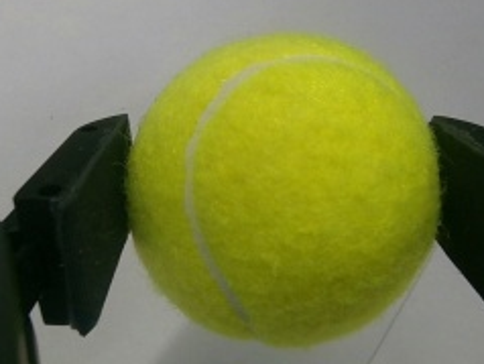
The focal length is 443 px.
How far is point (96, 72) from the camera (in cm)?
24.0
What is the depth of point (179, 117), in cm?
8.9
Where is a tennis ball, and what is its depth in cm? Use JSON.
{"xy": [283, 188], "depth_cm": 8.2}
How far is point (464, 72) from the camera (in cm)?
29.2
